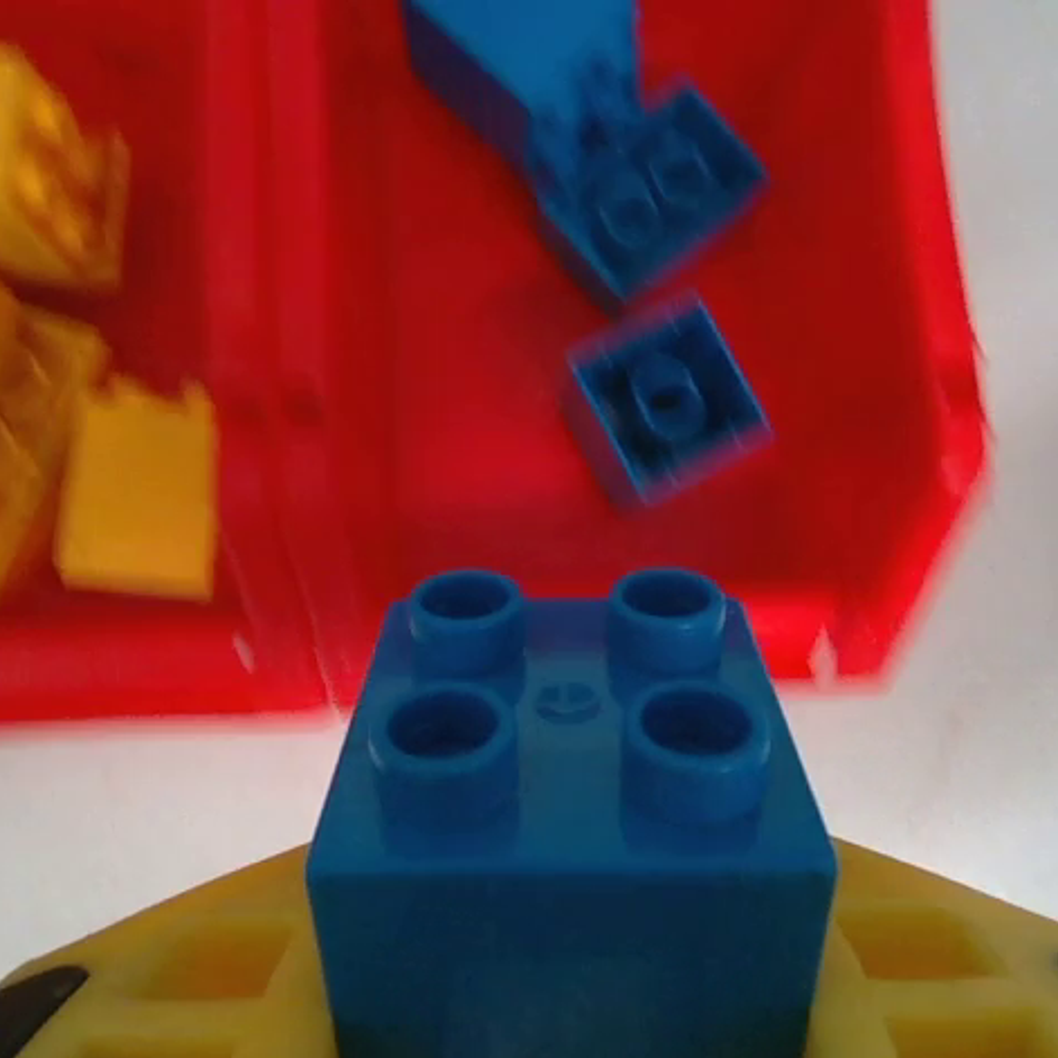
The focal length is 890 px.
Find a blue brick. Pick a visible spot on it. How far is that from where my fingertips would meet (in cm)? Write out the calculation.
Where the fingertips would meet: pixel (570, 866), depth ≈ 9.4 cm
Blue brick: pixel (632, 212), depth ≈ 20.7 cm
Ahead = object depth − fingertip depth = 20.7 − 9.4 = 11.3 cm
Right of the fingertips ≈ 1.6 cm
Down from the fingertips ≈ -11.1 cm
Distance = √(ahead² + right² + down²) = √(11.3² + 1.6² + (-11.1)²) = 15.9 cm
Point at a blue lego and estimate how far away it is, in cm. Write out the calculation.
Pixel: (571, 870)
Edges: (320, 823), (821, 823)
Size in pixels = 821 − 320 = 501 px
Physical size ≈ 3.2 cm
Depth = focal length × physical size / size in pixels = 890 × 3.2 / 501 = 5.7 cm
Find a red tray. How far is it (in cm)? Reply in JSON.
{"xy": [342, 263], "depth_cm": 16.1}
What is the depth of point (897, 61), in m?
0.158
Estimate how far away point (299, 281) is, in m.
0.145
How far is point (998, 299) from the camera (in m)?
0.234
